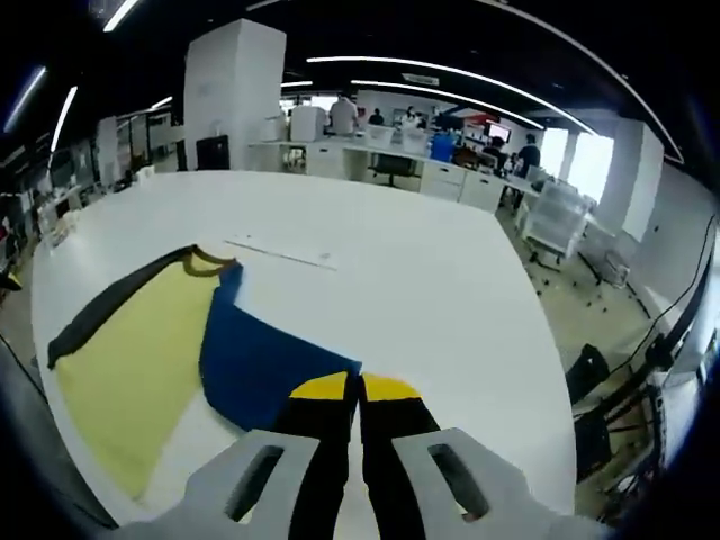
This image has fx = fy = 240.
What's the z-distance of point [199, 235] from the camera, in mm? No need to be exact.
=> 506
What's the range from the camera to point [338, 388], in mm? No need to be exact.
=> 93
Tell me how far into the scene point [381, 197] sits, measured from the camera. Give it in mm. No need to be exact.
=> 805
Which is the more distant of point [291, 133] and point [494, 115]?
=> point [494, 115]
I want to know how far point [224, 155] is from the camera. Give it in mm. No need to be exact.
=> 2261
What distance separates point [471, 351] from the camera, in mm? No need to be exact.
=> 303
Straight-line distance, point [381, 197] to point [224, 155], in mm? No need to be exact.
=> 2448
